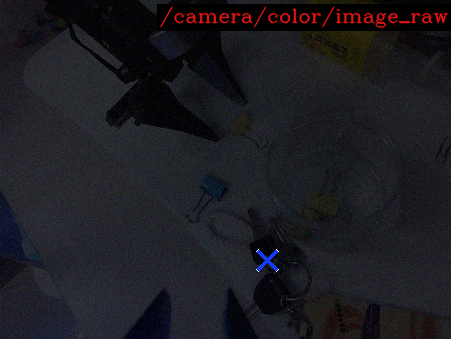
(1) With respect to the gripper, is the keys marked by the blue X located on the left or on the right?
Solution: right
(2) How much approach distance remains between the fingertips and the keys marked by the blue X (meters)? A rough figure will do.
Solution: 0.13
